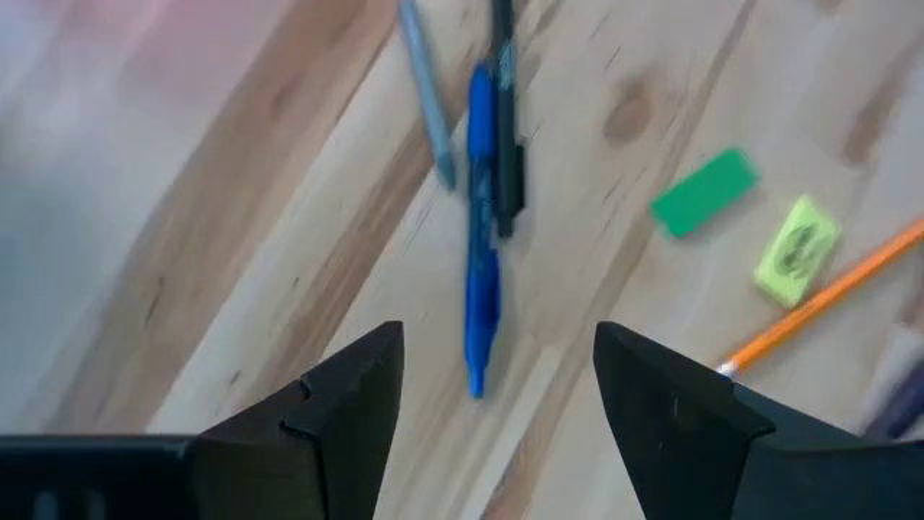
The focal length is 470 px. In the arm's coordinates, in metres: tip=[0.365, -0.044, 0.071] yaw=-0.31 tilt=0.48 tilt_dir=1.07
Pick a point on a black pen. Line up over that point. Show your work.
Black pen: pixel (508, 194)
Where the gripper would land: (471, 336)
Gap right in the image ≈ 0.015 m
Gap up in the image ≈ 0.057 m
Image right, in the arm's axes = (cos(yaw), sin(yaw)) = (cos(-0.31), sin(-0.31)) = (0.952, -0.305)
Image up, in the arm's axes = (-sin(yaw), cos(yaw)) = (0.305, 0.952)
Move = gap right * image right + gap up * image up = 0.015 * (0.952, -0.305) + 0.057 * (0.305, 0.952) = (0.032, 0.050) m
Target = tip + move = (0.365, -0.044) + (0.032, 0.050) = (0.397, 0.006) m
Distance to move = sqrt(0.032^2 + 0.050^2) = 0.059 m
Lined up before moving (within 0.02 m)? 0.059 >= 0.02, so no
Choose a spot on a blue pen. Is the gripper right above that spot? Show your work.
Blue pen: pixel (482, 279)
Where the gripper would land: (471, 336)
Gap right in the image ≈ 0.004 m
Gap up in the image ≈ 0.022 m
Image right, in the arm's axes = (cos(yaw), sin(yaw)) = (cos(-0.31), sin(-0.31)) = (0.952, -0.305)
Image up, in the arm's axes = (-sin(yaw), cos(yaw)) = (0.305, 0.952)
Move = gap right * image right + gap up * image up = 0.004 * (0.952, -0.305) + 0.022 * (0.305, 0.952) = (0.011, 0.020) m
Target = tip + move = (0.365, -0.044) + (0.011, 0.020) = (0.376, -0.024) m
Distance to move = sqrt(0.011^2 + 0.020^2) = 0.023 m
Lined up (within 0.02 m)? 0.023 >= 0.02, so no
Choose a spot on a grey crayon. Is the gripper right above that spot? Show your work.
Grey crayon: pixel (438, 129)
Where the gripper would land: (471, 336)
Gap right in the image ≈ -0.014 m
Gap up in the image ≈ 0.086 m
Image right, in the arm's axes = (cos(yaw), sin(yaw)) = (cos(-0.31), sin(-0.31)) = (0.952, -0.305)
Image up, in the arm's axes = (-sin(yaw), cos(yaw)) = (0.305, 0.952)
Move = gap right * image right + gap up * image up = -0.014 * (0.952, -0.305) + 0.086 * (0.305, 0.952) = (0.013, 0.086) m
Target = tip + move = (0.365, -0.044) + (0.013, 0.086) = (0.378, 0.042) m
Distance to move = sqrt(0.013^2 + 0.086^2) = 0.087 m
Lined up (within 0.02 m)? 0.087 >= 0.02, so no
